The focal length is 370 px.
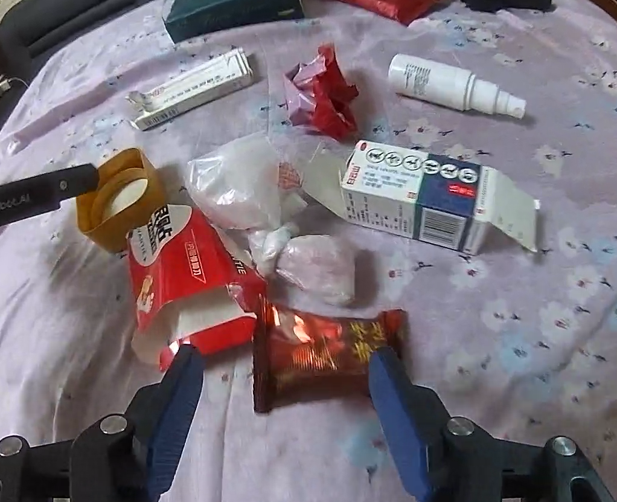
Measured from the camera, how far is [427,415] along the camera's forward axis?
0.08 metres

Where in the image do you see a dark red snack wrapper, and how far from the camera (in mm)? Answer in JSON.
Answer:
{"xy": [328, 353], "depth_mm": 140}

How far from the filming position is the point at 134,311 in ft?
0.69

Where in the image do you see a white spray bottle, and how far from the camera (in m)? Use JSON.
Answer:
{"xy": [454, 87], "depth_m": 0.217}

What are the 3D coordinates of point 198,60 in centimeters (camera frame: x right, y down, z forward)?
(-10.9, -19.4, 32.9)

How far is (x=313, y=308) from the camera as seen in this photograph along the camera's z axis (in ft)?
0.62

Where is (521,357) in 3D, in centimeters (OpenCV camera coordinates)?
(10.4, 5.1, 15.4)

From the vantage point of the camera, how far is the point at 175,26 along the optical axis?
0.32 meters

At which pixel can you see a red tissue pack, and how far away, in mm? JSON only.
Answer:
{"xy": [183, 274], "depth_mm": 176}

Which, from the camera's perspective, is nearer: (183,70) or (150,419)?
(150,419)

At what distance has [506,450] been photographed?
66 millimetres

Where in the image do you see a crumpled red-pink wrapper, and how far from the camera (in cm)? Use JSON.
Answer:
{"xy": [322, 93], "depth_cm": 21.4}

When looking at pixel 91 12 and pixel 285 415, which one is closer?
pixel 285 415

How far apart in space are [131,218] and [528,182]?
25.3 cm

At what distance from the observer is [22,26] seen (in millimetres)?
1058

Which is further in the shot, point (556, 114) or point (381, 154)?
point (556, 114)

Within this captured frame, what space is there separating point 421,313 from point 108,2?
1.57 metres

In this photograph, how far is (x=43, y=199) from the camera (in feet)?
0.51

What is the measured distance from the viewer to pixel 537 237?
180 mm

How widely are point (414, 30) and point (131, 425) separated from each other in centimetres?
35.7

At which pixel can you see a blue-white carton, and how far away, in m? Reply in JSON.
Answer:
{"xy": [436, 202], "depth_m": 0.166}

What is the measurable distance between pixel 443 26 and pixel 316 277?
0.919 feet
